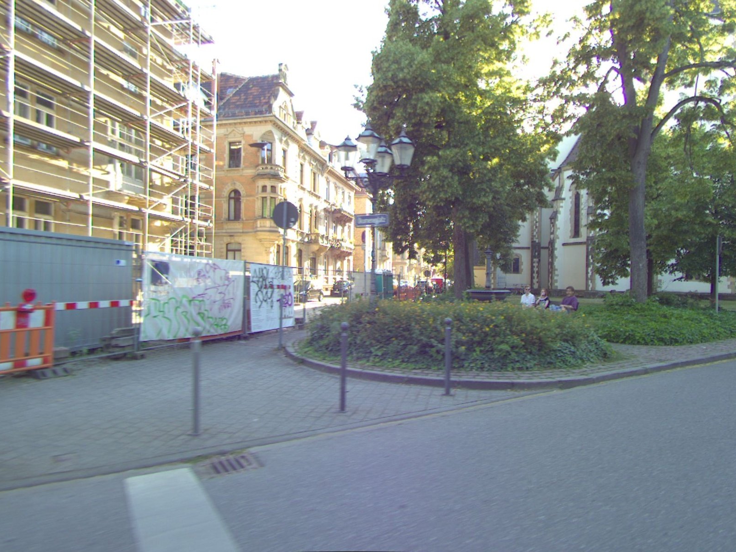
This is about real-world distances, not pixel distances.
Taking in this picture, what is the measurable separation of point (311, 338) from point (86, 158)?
1348 cm

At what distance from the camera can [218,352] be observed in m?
9.31

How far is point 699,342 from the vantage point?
1153cm

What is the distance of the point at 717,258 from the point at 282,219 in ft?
62.1

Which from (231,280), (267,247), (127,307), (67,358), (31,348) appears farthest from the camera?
(267,247)

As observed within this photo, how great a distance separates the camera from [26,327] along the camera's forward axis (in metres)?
6.49

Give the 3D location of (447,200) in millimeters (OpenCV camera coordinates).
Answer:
(2687, -2463, 15486)

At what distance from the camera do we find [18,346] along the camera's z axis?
643 centimetres

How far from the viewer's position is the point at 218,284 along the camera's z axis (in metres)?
10.6

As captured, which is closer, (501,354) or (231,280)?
(501,354)

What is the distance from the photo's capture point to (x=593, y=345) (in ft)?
29.7

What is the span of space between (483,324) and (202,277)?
20.3 ft

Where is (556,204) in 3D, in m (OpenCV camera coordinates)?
(18.32, -6.70, 44.71)

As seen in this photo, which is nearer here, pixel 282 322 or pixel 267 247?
pixel 282 322

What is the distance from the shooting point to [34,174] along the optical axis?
16.7 metres

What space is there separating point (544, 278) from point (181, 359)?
1822 inches

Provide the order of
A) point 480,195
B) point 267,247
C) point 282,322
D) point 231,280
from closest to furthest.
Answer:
point 231,280
point 282,322
point 480,195
point 267,247

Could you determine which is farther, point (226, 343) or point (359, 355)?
point (226, 343)

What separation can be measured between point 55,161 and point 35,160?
89 centimetres

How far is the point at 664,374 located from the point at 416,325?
4299mm

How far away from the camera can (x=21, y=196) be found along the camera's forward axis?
53.9 ft

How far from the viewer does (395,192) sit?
57.7 feet

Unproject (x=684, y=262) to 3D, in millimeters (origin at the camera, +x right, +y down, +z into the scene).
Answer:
(13165, -539, 19291)
